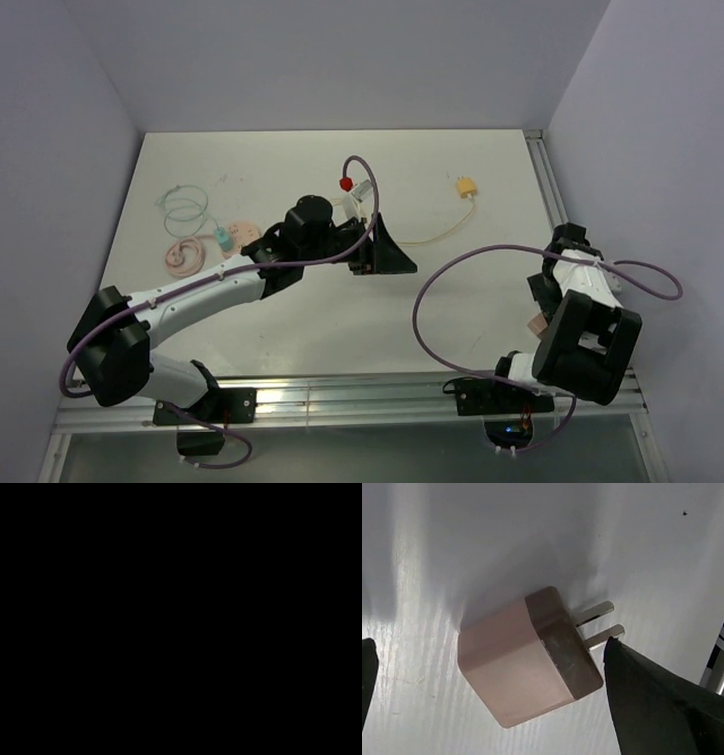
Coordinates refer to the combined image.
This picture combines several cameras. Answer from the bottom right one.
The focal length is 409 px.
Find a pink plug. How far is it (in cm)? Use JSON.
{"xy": [521, 665], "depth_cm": 14.8}
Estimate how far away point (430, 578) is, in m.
0.159
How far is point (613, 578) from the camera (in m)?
0.168
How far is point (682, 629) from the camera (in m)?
0.183
